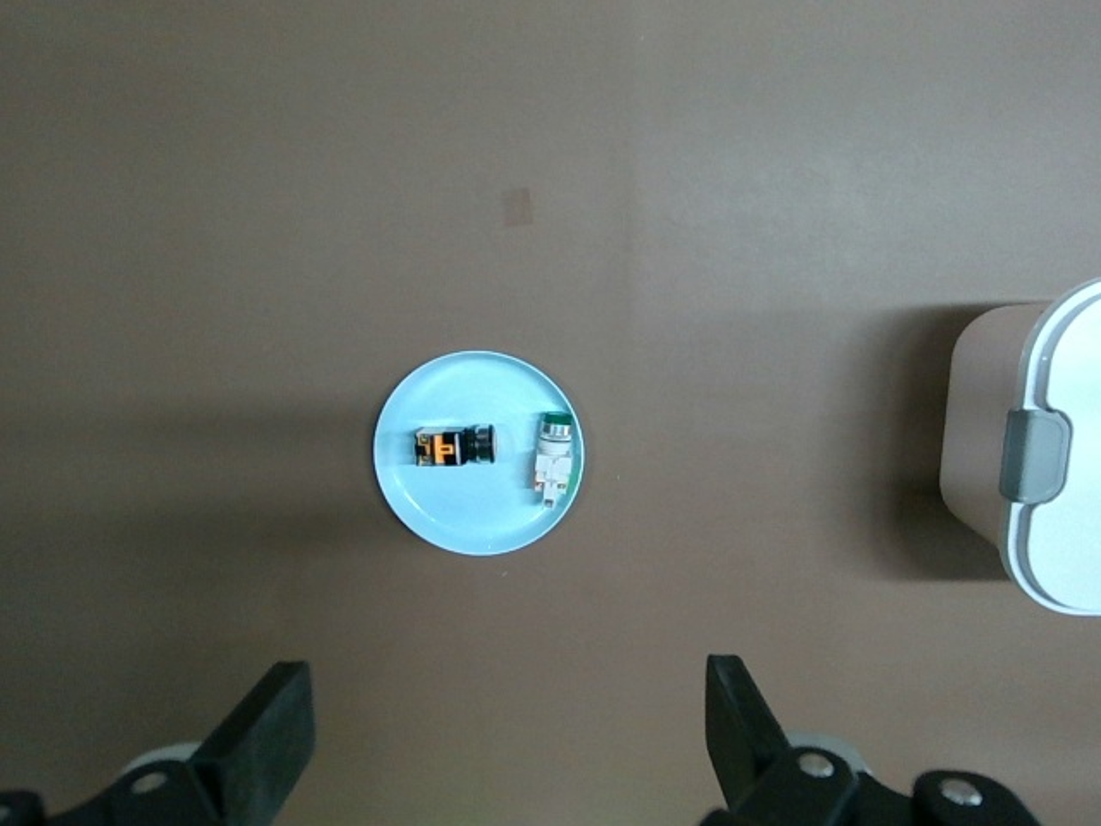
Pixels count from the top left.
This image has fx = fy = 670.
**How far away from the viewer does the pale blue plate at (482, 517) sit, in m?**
Maybe 0.615 m.

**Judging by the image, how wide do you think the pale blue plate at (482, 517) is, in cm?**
I'd put it at 18.7 cm.

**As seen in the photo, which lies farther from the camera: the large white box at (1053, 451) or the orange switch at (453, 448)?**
The orange switch sits farther back.

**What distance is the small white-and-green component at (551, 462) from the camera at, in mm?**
Roughly 571 mm from the viewpoint.

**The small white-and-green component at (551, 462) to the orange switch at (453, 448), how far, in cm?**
I get 8.5 cm.

